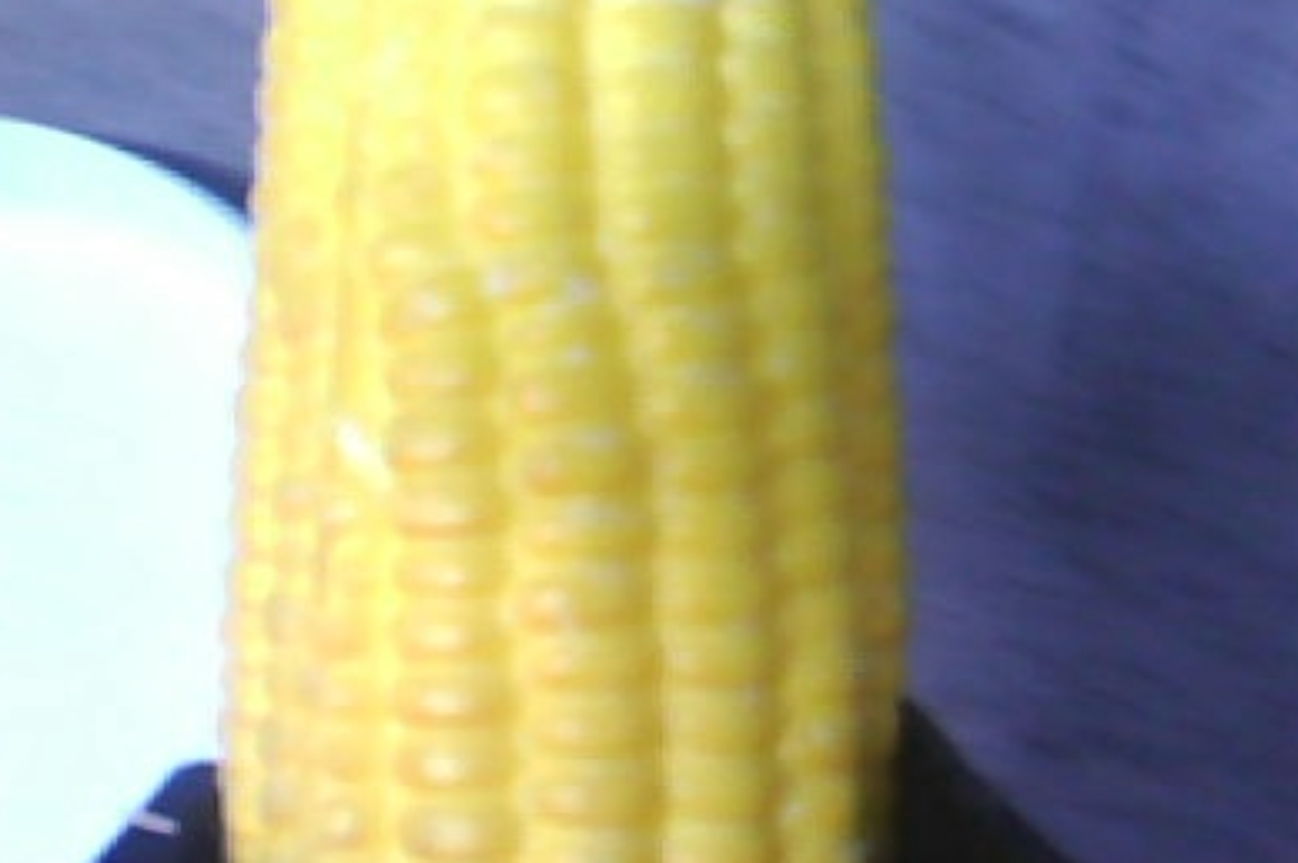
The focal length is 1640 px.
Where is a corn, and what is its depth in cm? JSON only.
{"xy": [563, 690], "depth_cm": 8.5}
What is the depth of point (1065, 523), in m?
0.223
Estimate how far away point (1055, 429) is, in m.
0.226
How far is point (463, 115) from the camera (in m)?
0.093
